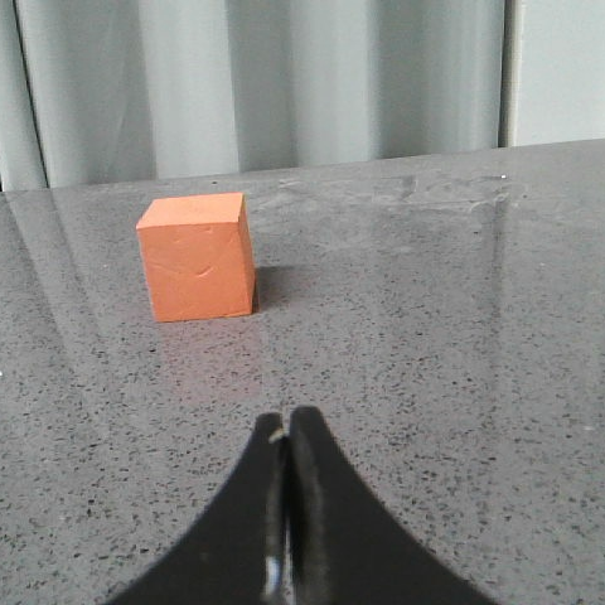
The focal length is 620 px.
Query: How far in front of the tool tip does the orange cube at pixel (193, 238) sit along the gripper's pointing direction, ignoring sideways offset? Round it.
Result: 25 cm.
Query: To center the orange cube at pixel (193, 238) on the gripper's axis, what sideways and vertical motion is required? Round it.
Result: Left by 6 cm / down by 3 cm.
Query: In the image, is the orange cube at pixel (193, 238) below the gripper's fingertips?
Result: No.
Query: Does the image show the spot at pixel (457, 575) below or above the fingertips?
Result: Below.
